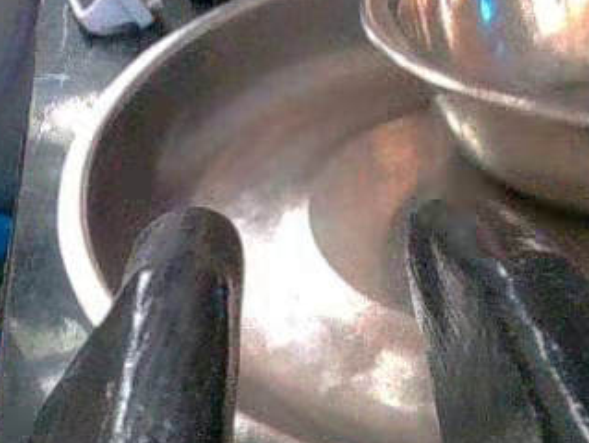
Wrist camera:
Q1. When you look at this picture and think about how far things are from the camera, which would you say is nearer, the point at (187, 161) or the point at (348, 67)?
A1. The point at (187, 161)

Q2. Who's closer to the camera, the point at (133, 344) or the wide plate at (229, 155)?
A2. The point at (133, 344)

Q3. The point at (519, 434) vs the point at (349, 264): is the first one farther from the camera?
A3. No

